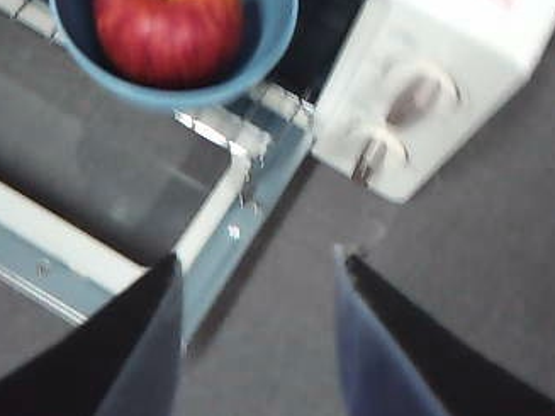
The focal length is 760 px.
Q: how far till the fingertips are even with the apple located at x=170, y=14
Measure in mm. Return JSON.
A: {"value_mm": 230}
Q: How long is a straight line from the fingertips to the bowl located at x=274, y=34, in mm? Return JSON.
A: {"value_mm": 250}
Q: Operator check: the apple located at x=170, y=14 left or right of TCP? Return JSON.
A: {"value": "left"}
